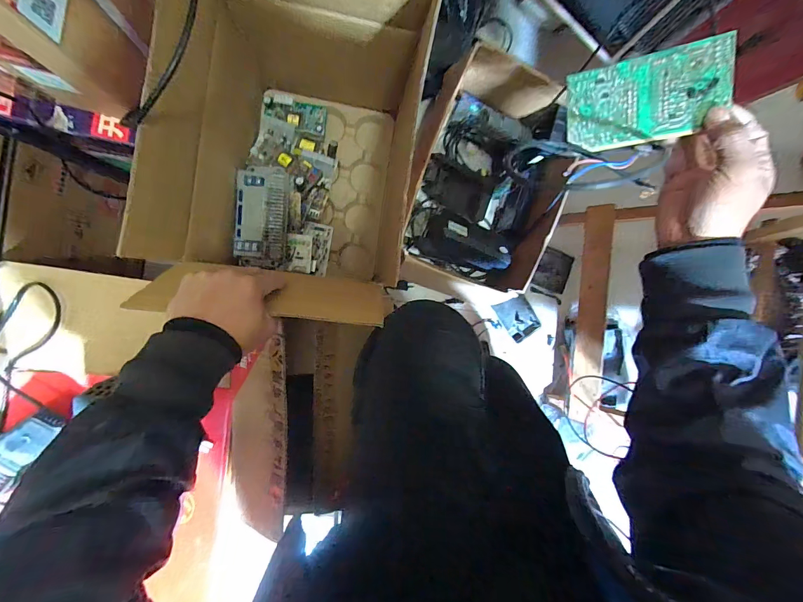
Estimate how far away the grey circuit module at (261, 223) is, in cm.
64.2
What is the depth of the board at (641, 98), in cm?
35.7
